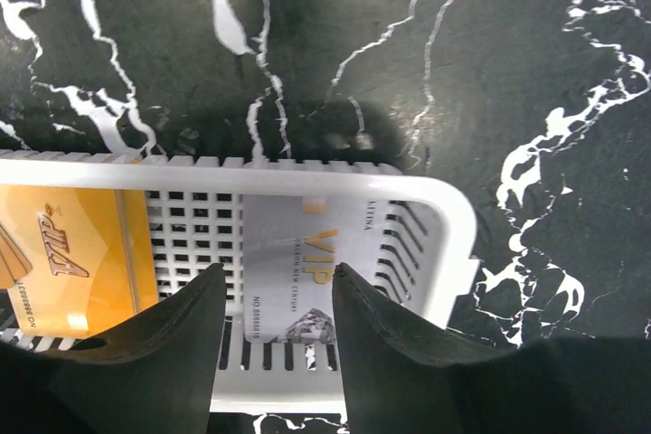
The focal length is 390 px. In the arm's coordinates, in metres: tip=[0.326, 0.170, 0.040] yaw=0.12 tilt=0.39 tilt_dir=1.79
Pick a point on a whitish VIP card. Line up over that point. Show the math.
Whitish VIP card: at (306, 234)
Spot straight below the gripper: (278, 253)
Offset right in the picture ~ 0.011 m
Offset up in the picture ~ 0.010 m
Picture right, in the arm's axes = (cos(yaw), sin(yaw)) = (cos(0.12), sin(0.12)) = (0.993, 0.120)
Picture up, in the arm's axes = (-sin(yaw), cos(yaw)) = (-0.120, 0.993)
Move = offset right * picture right + offset up * picture up = 0.011 * (0.993, 0.120) + 0.010 * (-0.120, 0.993) = (0.010, 0.011) m
New position = tip + move = (0.326, 0.170) + (0.010, 0.011) = (0.336, 0.181) m
Length of the move = sqrt(0.010**2 + 0.011**2) = 0.015 m
Lined up before moving (within 0.02 m)? 0.015 < 0.02, so yes
